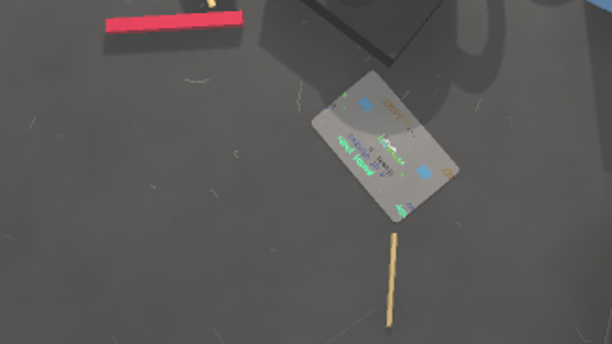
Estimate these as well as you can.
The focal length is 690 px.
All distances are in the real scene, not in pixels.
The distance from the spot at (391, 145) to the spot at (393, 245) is 6.4 centimeters.
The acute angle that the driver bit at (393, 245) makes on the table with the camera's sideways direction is 86 degrees.
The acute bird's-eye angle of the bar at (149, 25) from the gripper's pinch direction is 3 degrees.
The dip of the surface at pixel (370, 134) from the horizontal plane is 0 degrees.
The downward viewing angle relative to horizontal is 87 degrees.
